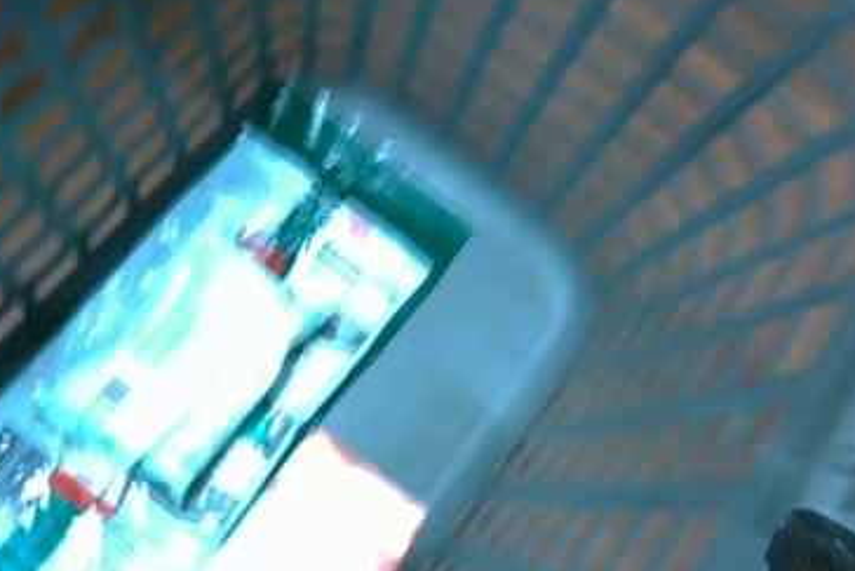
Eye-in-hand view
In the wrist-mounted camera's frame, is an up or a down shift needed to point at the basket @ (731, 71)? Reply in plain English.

Up, in the image.

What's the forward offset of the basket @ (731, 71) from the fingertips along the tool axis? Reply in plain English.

21.5 cm from the fingertips.

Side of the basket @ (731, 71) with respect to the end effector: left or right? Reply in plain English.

Right, judging by the image.

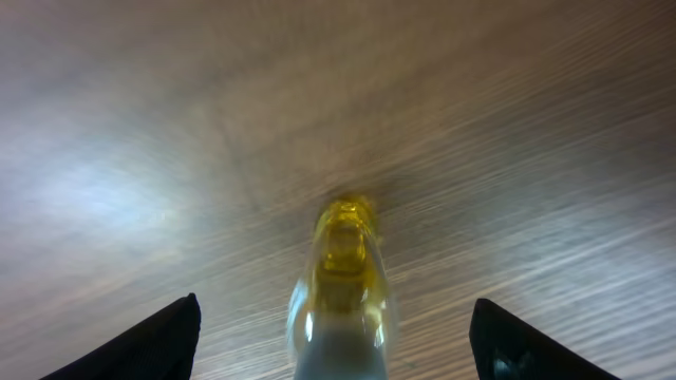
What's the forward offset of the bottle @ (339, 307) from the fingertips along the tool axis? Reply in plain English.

8.2 cm from the fingertips.

